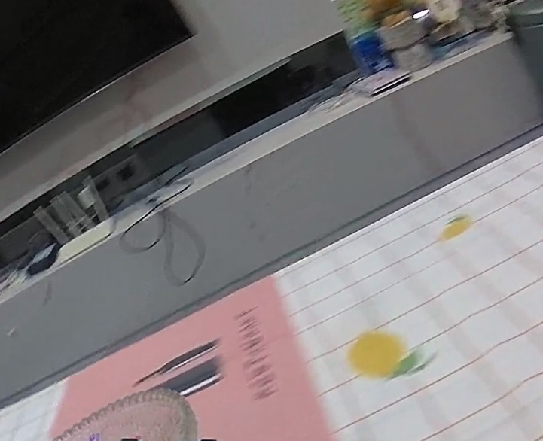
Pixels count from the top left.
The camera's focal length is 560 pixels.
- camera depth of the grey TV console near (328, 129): 1.56 meters
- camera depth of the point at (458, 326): 0.43 meters
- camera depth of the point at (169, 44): 1.57 meters
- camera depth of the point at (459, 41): 1.66 meters
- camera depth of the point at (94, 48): 1.53 meters
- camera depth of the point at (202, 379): 0.53 meters
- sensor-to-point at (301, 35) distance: 1.73 meters
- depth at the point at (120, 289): 1.59 meters
